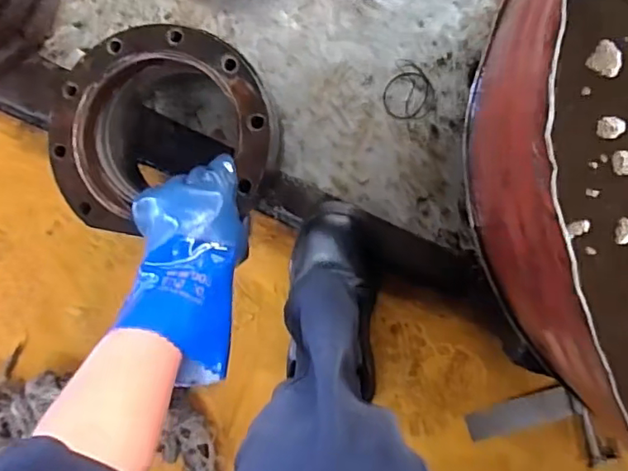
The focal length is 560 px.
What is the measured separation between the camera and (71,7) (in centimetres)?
68.3

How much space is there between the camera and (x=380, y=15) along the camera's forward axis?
25.59 inches

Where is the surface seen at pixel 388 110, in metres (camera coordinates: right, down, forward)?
(0.089, -0.150, 0.654)

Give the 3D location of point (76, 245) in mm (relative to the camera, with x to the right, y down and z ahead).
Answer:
(-316, 11, 739)

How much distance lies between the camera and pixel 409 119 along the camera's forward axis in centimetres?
65.3

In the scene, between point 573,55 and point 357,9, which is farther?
point 357,9

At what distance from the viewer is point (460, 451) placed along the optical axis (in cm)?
71.2

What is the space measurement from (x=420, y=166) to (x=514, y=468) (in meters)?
0.38

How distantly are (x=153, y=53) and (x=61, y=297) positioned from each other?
0.38m

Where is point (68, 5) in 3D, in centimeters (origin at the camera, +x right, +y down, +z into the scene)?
(-31.5, -29.6, 68.3)

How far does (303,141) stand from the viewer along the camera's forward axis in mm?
670

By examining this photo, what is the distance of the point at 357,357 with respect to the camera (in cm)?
60.8

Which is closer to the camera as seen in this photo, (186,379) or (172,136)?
(186,379)

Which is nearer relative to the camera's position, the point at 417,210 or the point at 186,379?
the point at 186,379

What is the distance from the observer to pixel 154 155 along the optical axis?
0.69 metres

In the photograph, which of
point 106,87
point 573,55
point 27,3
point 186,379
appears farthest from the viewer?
point 27,3

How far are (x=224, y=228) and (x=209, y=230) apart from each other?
14 millimetres

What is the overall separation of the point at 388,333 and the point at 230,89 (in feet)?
1.18

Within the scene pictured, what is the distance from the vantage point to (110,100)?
0.60m

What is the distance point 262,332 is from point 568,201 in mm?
473

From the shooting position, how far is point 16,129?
2.391 ft

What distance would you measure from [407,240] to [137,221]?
1.032 feet

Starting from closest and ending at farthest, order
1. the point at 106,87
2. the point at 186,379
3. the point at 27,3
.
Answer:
1. the point at 186,379
2. the point at 106,87
3. the point at 27,3
